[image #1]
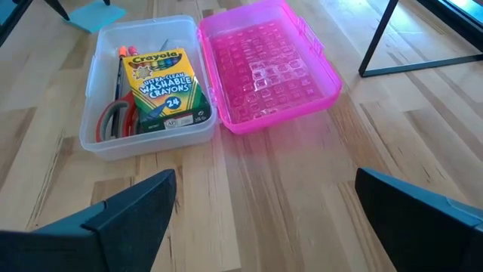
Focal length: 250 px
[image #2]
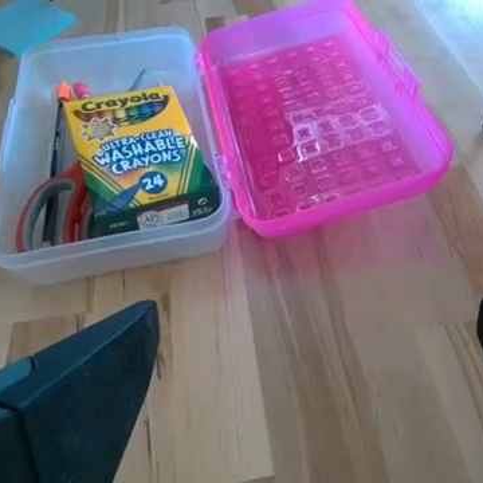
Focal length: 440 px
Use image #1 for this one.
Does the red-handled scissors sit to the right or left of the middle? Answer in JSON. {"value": "left"}
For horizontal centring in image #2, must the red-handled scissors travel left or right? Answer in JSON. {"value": "right"}
